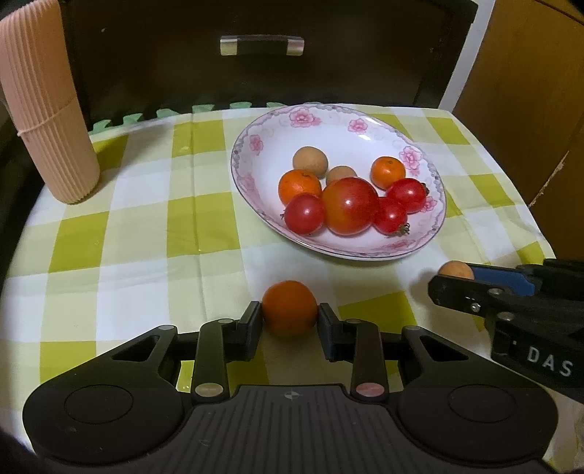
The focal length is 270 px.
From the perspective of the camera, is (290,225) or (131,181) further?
(131,181)

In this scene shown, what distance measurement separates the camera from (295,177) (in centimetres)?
19.2

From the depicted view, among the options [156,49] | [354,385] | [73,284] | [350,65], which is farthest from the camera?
[350,65]

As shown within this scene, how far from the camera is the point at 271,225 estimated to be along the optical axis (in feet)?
0.548

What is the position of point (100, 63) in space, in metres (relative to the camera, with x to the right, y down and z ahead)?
(-0.218, -0.208, 0.198)

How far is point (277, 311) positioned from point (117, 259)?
12.8 centimetres

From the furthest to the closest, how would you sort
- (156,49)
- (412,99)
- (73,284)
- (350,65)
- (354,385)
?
(412,99)
(350,65)
(156,49)
(73,284)
(354,385)

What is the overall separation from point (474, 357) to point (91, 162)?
0.939ft

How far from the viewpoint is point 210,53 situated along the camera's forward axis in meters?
0.234

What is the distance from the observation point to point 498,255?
219mm

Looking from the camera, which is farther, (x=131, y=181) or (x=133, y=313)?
(x=131, y=181)

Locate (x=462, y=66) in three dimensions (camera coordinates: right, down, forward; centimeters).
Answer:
(56.2, -59.3, 61.9)

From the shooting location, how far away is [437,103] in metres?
0.329

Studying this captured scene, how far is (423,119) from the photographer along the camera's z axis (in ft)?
1.058

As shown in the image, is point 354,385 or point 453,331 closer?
point 354,385

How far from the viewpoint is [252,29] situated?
220 mm

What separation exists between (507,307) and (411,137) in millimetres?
268

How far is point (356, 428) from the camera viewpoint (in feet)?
0.155

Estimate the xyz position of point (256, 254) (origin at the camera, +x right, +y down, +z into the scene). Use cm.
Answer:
(-2.5, 0.5, 19.2)

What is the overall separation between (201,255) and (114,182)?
0.405ft

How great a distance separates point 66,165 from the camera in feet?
0.517

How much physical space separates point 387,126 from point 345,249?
6.02 inches

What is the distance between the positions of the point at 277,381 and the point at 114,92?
0.344 m
